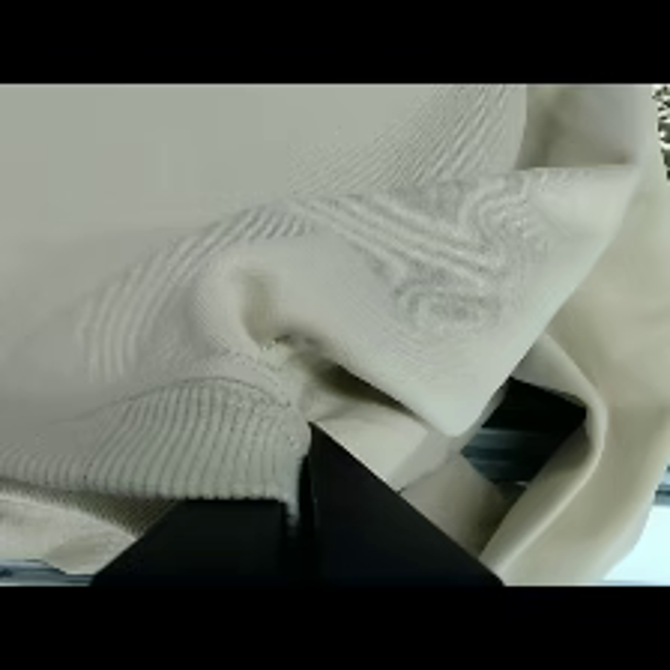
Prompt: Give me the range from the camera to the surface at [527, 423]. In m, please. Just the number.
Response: 0.450

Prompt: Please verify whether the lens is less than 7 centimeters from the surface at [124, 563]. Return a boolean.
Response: false

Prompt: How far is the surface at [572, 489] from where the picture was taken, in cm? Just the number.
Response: 37.5

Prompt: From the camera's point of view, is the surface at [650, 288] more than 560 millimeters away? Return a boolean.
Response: false

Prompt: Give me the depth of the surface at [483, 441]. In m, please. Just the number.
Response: 0.453

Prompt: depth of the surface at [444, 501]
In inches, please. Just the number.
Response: 17.9

